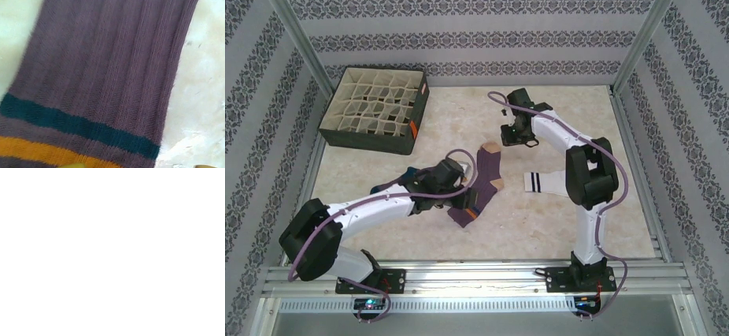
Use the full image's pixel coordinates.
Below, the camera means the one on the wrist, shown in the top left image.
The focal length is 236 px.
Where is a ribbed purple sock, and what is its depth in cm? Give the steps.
Position in the image: (107, 52)
Edges: (24, 52), (168, 96)
Apparent span = √((168 − 24)² + (96 − 52)²) = 151 px
Actual span ≈ 8.4 cm
Distance = focal length × actual span ÷ apparent span = 236 × 8.4 ÷ 151 = 13.1 cm
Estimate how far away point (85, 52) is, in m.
0.131
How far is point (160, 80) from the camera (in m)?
0.144
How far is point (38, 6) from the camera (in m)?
0.125
